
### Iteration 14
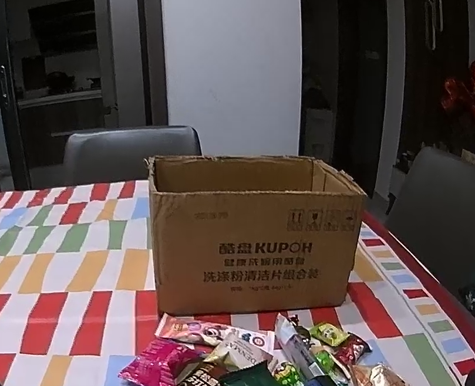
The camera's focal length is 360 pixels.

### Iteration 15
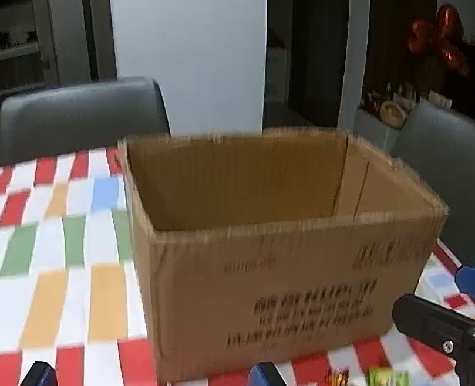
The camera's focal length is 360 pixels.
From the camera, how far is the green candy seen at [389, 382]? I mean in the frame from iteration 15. Around 26.6 cm.
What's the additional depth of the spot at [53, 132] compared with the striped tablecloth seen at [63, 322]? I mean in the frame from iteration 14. Around 294.6 cm.
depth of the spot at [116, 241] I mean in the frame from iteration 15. Around 41.5 cm.
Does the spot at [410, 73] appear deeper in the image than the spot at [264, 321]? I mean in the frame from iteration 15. Yes.
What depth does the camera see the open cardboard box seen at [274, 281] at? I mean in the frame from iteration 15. Around 22.0 cm.
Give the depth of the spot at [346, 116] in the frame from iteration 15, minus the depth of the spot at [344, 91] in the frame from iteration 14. -80.0 cm.
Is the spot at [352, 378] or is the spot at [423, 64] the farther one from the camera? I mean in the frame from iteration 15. The spot at [423, 64].
